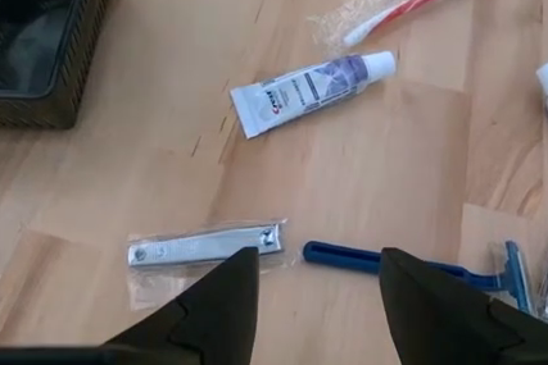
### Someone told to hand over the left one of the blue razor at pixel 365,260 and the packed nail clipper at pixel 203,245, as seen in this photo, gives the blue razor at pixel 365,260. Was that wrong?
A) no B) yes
B)

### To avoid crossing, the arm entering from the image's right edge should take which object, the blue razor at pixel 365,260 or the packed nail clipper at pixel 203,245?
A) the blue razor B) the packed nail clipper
A)

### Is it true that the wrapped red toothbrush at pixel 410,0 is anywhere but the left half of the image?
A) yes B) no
A)

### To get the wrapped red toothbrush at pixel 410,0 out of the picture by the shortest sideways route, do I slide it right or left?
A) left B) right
B)

